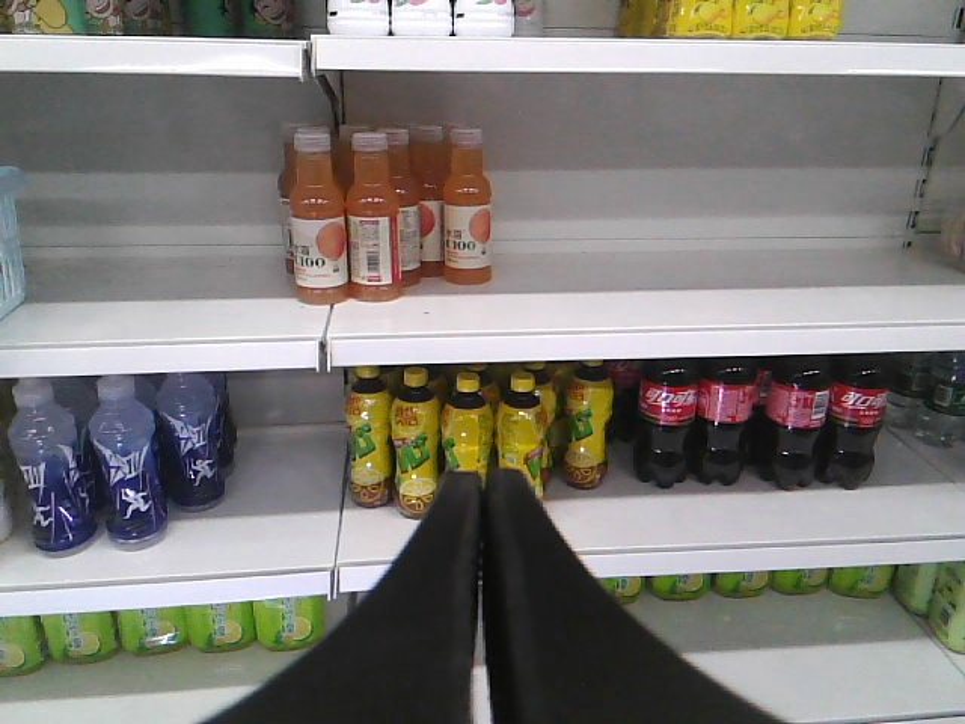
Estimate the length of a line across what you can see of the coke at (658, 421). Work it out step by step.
Real span ≈ 7.2 cm
Edges: (638, 420), (690, 425)
Span in pixels = √((690 - 638)² + (425 - 420)²) = 52 px
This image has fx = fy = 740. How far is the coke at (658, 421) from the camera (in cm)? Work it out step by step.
Depth = focal length · real span / span in pixels = 740 · 7.2 / 52 = 102.5 cm
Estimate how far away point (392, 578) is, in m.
0.085
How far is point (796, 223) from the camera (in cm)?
117.7
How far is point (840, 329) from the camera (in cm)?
85.6
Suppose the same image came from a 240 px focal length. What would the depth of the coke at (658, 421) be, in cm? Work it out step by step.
Depth = focal length · real span / span in pixels = 240 · 7.2 / 52 = 33.2 cm
